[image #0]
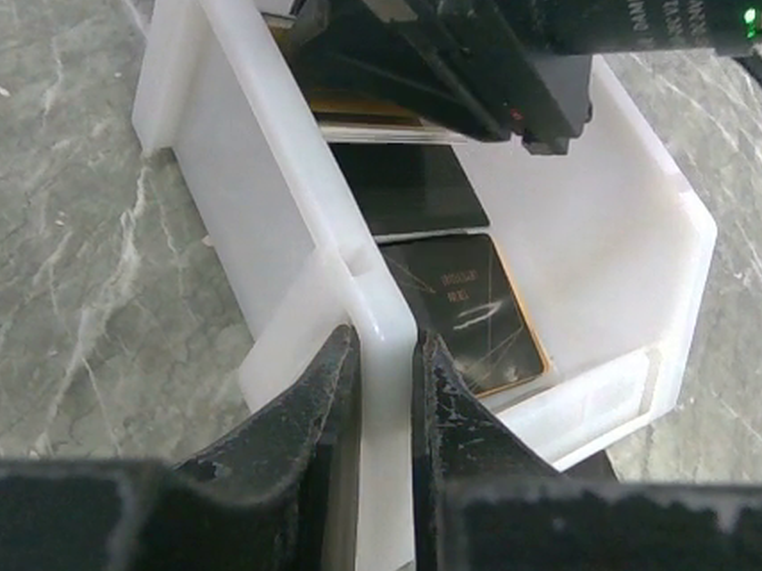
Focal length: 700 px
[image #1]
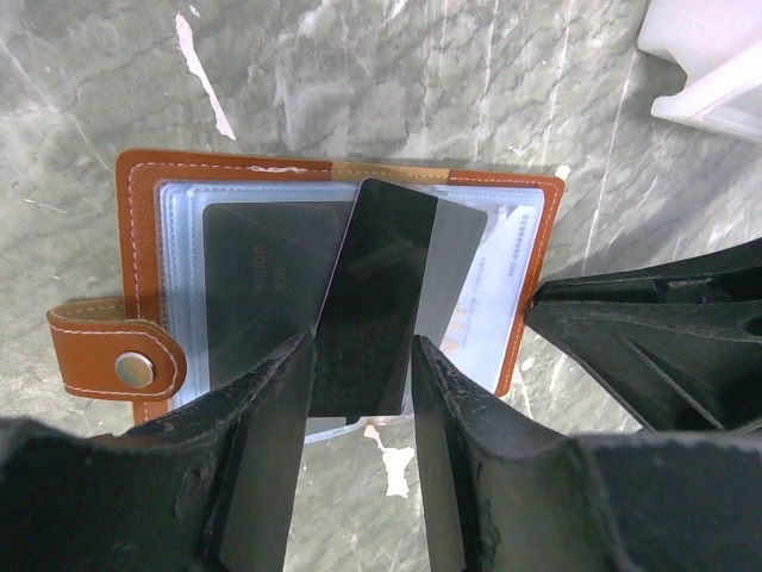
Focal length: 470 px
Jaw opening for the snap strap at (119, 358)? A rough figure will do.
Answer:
It's about 30 millimetres across.
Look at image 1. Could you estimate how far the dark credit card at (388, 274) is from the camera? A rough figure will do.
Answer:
Around 160 millimetres.
